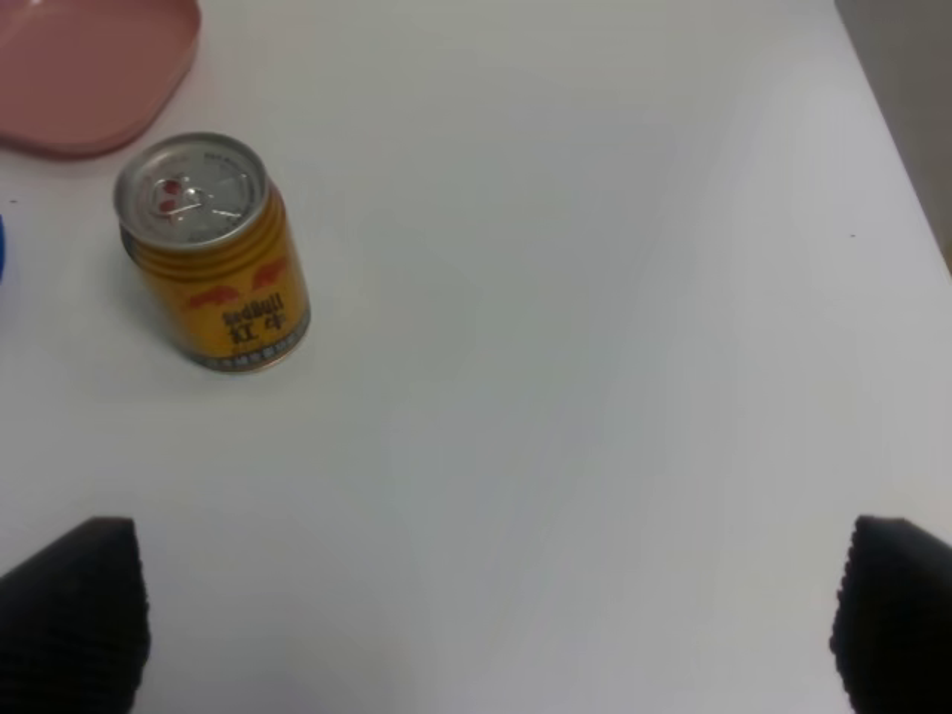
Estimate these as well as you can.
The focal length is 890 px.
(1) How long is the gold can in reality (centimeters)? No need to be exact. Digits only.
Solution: 11
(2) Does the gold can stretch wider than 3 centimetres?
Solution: Yes
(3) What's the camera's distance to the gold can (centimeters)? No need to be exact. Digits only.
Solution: 35
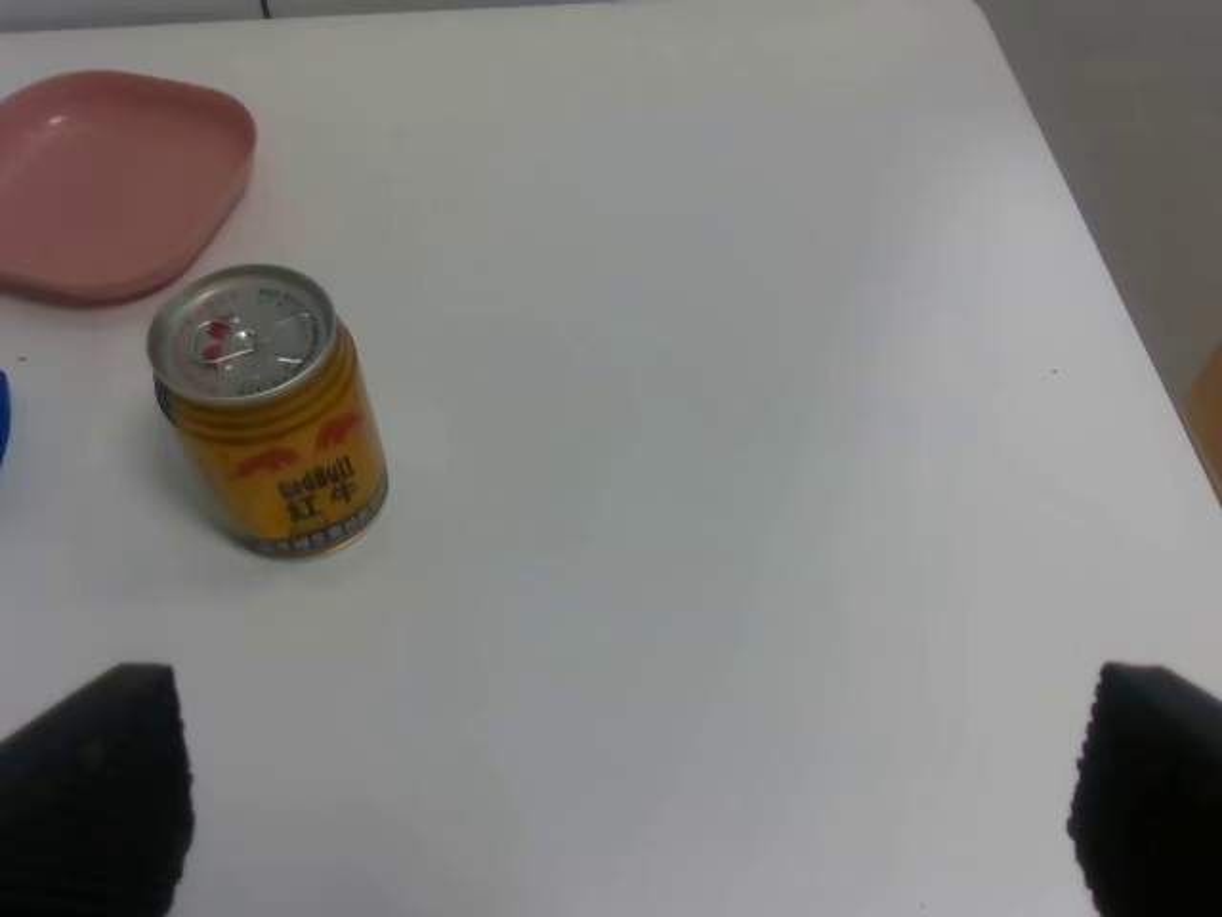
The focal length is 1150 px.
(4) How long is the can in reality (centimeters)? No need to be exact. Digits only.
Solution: 11
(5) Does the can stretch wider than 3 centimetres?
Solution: Yes
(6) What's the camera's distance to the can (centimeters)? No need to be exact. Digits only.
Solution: 37
